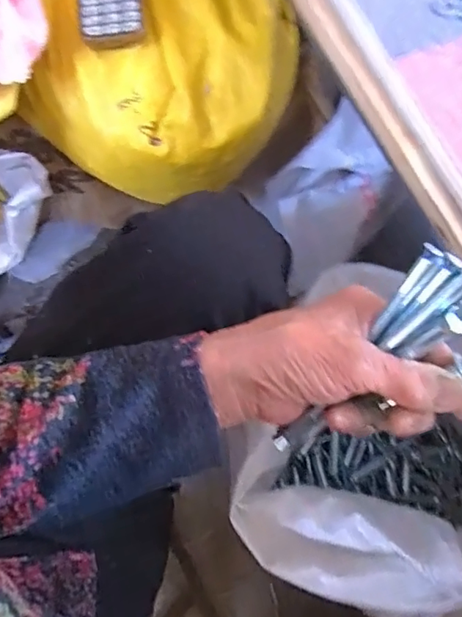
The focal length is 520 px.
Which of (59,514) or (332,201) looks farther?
(332,201)

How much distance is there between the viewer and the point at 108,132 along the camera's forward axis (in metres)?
0.442

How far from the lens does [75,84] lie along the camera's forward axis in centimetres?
43.0

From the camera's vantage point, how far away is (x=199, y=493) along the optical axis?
2.678 ft

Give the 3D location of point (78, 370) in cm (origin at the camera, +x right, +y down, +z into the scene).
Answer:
(-8.8, 3.2, 30.6)

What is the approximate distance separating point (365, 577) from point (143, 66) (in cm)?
45.6

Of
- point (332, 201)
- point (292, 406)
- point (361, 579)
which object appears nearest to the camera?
point (292, 406)

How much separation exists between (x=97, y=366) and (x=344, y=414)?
0.462 ft

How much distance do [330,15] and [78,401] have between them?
12.54 inches

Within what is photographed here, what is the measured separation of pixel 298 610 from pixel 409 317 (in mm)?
638

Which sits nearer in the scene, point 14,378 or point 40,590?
point 14,378

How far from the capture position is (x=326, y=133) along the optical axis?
0.528m

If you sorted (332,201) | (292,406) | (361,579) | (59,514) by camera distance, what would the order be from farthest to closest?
(332,201), (361,579), (59,514), (292,406)

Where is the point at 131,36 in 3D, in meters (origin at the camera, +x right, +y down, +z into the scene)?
(-0.087, -0.239, 0.419)

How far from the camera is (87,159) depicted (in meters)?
0.472

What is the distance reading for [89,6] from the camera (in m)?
0.414

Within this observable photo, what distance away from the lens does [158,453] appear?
316mm

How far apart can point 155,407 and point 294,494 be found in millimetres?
217

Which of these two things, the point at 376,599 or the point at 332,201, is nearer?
the point at 376,599

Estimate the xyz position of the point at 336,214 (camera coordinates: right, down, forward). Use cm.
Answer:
(12.7, -11.8, 61.3)

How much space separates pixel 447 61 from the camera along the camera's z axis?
34.1 centimetres

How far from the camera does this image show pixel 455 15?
1.170 ft

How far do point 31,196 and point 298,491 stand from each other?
1.218 ft
